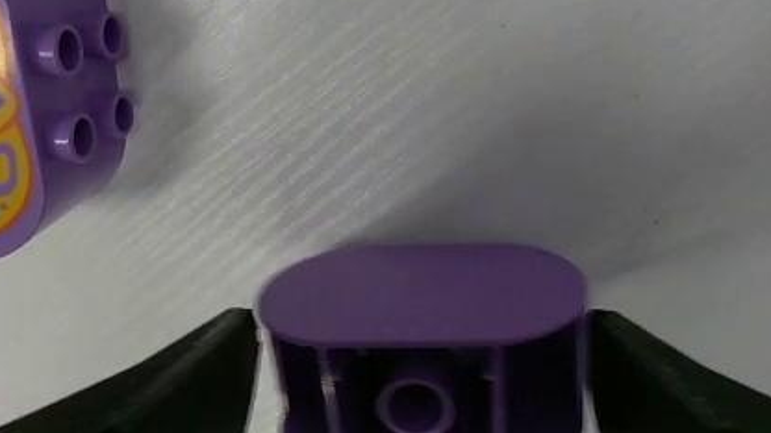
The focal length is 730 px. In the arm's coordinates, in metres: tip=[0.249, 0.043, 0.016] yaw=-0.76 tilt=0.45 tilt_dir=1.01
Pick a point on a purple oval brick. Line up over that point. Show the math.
Purple oval brick: pixel (430, 361)
Going straight down, the gripper lands at: (418, 326)
Gap right in the image ≈ 0.004 m
Gap up in the image ≈ 0.006 m (as if seen from straight overhead; perspective puts the point's pixel below the landing spot)
Image right, in the arm's axes = (cos(yaw), sin(yaw)) = (cos(-0.76), sin(-0.76)) = (0.725, -0.689)
Image up, in the arm's axes = (-sin(yaw), cos(yaw)) = (0.689, 0.725)
Move = gap right × image right + gap up × image up = 0.004 × (0.725, -0.689) + 0.006 × (0.689, 0.725) = (0.007, 0.002) m
Goal = tip + move = (0.249, 0.043) + (0.007, 0.002) = (0.256, 0.045) m
Length of the move = √(0.007² + 0.002²) = 0.007 m
Lined up before moving (within 0.02 m)? 0.007 < 0.02, so yes
